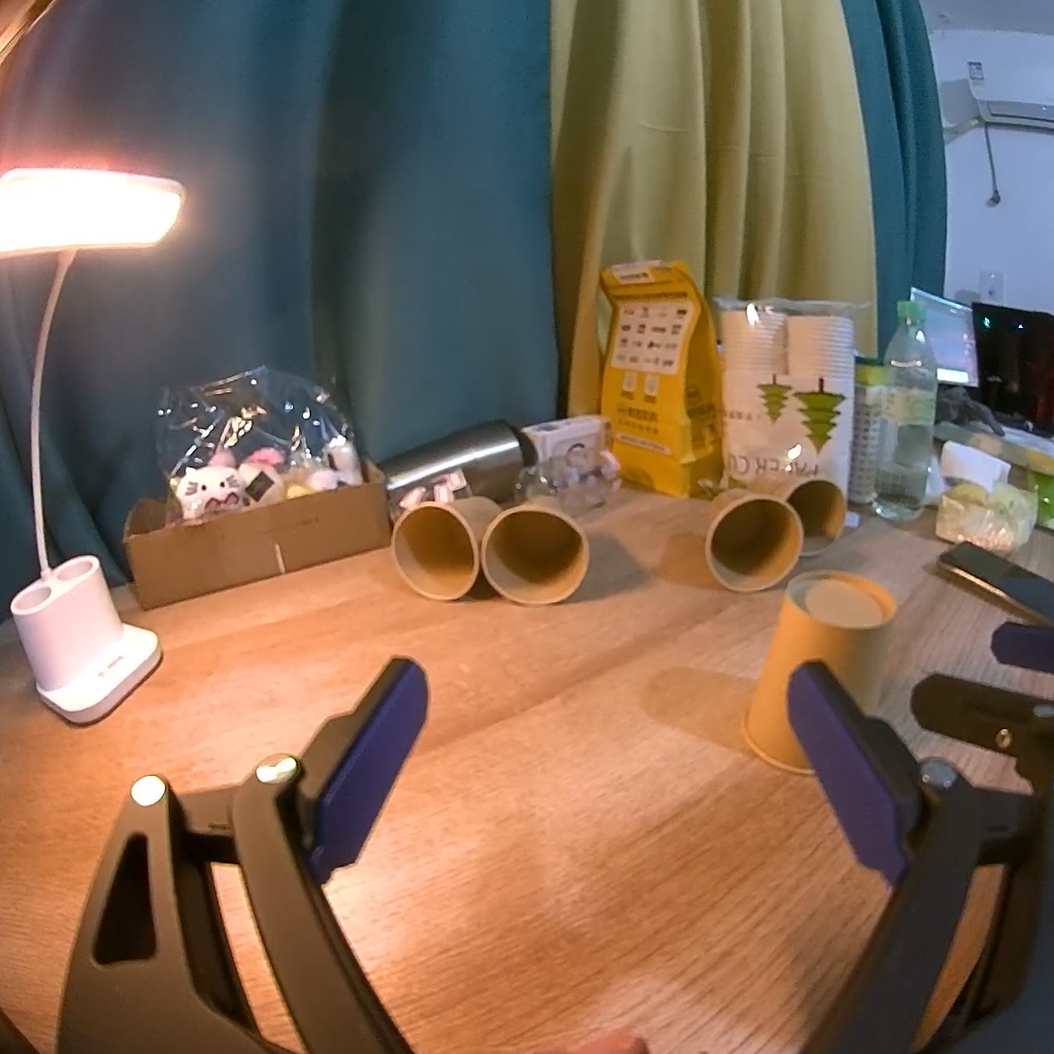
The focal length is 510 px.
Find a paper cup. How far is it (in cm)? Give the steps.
Location: (753, 547)
Endpoints: (706, 533), (800, 552)
Span in the image = sqrt((800 - 706)^2 + (552 - 533)^2) = 96 px
Real span: about 7.6 cm
Depth = focal length * real span / span in the image = 510 * 7.6 / 96 = 40.4 cm
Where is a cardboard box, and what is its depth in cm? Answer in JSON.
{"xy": [179, 562], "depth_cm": 31.6}
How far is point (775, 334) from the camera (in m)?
0.47
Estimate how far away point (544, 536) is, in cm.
38.6
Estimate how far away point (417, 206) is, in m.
0.40
